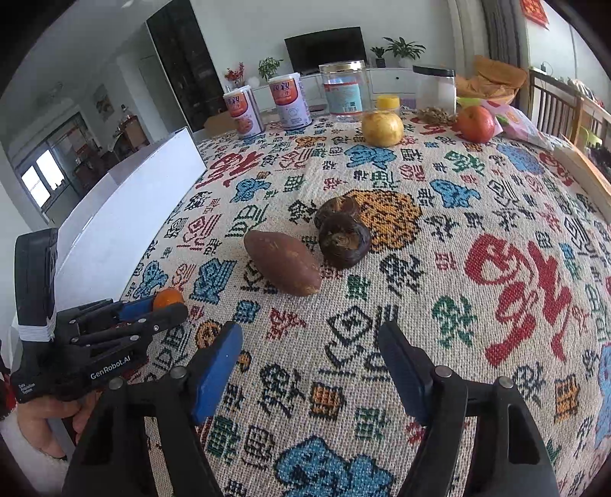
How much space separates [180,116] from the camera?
324.5 centimetres

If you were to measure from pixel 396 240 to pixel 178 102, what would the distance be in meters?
3.76

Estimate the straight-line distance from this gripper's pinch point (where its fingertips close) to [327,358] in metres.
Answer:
0.03

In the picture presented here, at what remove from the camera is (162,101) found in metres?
2.91

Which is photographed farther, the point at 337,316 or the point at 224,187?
the point at 224,187

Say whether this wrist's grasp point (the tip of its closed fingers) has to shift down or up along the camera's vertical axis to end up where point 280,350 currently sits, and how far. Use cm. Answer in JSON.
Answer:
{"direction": "down", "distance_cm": 2.5}

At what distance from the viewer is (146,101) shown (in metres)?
2.73

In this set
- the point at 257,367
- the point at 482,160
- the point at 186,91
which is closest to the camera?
the point at 257,367

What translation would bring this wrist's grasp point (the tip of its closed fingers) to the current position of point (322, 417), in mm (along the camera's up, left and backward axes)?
(-58, -7, 8)

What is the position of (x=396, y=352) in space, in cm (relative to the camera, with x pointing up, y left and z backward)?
(-3.4, -3.3, -8.0)

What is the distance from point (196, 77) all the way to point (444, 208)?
3.49 metres

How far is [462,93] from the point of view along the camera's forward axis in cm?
106.7

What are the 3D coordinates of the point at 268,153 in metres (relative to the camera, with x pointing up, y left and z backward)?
(0.190, 0.070, -0.374)

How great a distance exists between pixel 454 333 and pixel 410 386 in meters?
0.10

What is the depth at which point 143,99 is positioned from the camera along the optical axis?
263.3 cm

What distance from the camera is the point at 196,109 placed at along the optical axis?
2.53 metres

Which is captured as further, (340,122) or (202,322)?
(340,122)

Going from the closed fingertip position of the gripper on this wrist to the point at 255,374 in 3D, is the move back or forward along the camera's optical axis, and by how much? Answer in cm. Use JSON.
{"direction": "forward", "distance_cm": 1.9}

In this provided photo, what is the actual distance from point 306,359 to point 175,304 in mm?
121

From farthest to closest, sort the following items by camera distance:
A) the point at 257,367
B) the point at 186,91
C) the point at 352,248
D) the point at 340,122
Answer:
the point at 186,91, the point at 340,122, the point at 352,248, the point at 257,367

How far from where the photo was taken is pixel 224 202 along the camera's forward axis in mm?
301

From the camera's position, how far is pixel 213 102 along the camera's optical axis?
2.44m

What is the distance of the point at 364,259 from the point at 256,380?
0.13 metres

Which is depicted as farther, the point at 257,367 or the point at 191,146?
the point at 191,146

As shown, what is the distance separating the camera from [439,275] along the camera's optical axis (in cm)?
16.3

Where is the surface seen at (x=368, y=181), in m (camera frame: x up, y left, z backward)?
(0.094, -0.069, -0.256)

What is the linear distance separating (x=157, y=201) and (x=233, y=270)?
210 millimetres
